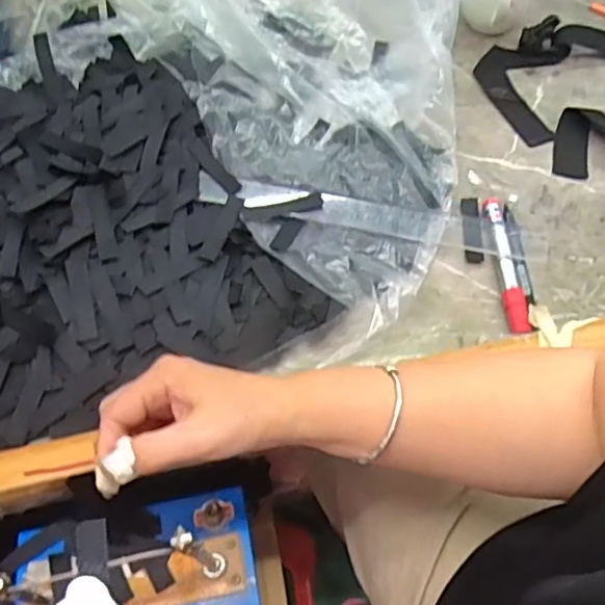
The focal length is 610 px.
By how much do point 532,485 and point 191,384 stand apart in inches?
8.35

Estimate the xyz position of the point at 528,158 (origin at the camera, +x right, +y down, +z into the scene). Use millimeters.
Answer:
(216, -137, 586)

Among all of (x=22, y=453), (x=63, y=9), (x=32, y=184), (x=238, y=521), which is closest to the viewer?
(x=22, y=453)

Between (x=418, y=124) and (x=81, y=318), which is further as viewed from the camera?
(x=418, y=124)

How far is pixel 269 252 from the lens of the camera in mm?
505

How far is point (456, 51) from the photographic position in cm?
69.4

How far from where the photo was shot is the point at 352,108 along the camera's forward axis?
574mm

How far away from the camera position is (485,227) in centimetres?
52.5

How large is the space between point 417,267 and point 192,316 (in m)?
0.19

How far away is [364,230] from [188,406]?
235 mm

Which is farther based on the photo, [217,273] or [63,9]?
[63,9]

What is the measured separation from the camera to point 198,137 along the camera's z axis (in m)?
0.57

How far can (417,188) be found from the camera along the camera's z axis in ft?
1.80

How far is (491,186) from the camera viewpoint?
56.9 centimetres

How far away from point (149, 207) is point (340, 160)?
0.18m

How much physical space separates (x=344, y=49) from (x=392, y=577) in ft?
1.71

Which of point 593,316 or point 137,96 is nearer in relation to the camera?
point 593,316

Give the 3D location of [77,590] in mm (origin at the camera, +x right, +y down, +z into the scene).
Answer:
(-116, 149, 317)

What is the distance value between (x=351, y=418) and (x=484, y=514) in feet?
0.55

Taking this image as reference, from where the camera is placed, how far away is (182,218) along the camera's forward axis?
52.3 cm

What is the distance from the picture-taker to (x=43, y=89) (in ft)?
2.01

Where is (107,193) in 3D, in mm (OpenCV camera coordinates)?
(-167, -93, 527)

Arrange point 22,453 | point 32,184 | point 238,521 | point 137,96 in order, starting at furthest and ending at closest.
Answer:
point 137,96 > point 32,184 > point 238,521 > point 22,453
